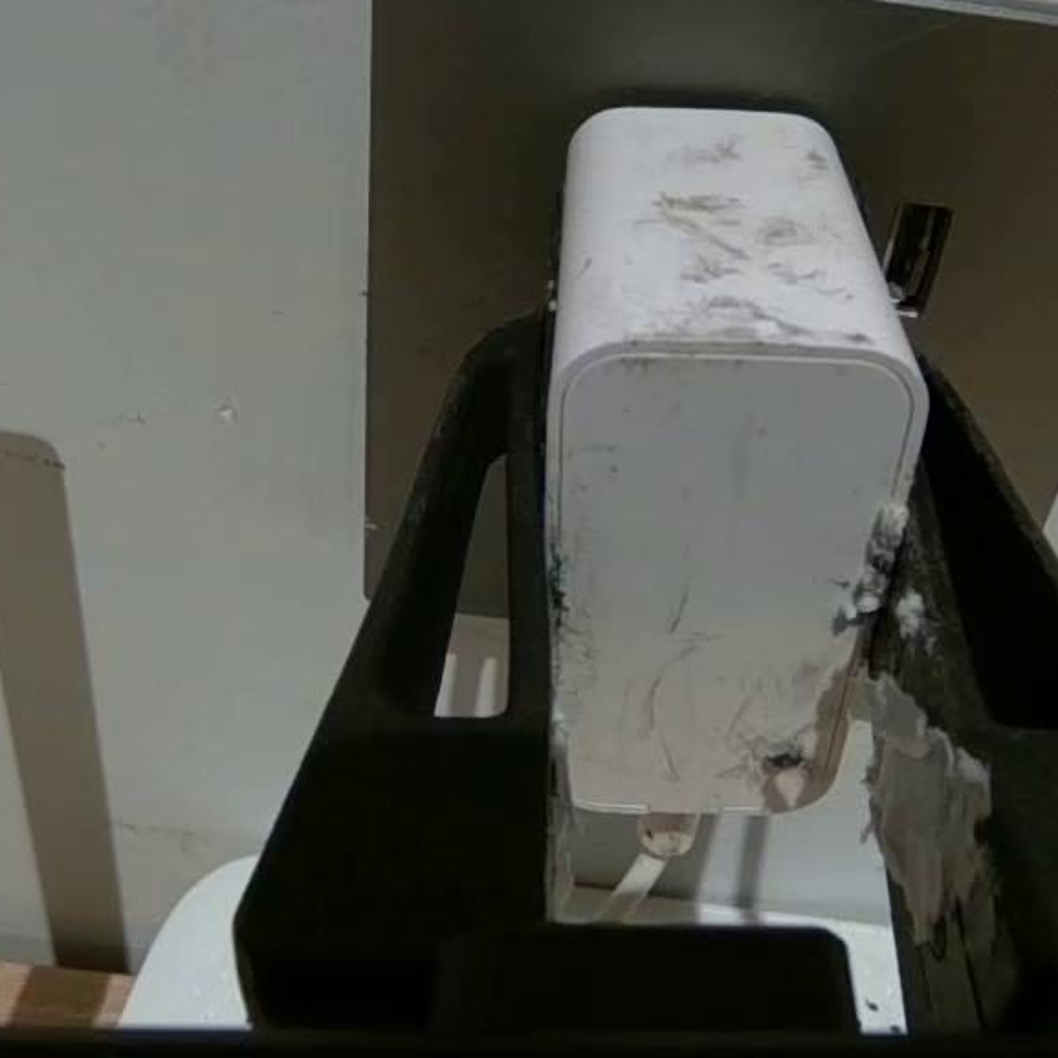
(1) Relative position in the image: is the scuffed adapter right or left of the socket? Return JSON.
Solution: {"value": "left"}
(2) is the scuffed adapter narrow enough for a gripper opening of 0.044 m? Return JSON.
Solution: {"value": true}
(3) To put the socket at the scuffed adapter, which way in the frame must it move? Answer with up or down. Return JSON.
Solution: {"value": "down"}
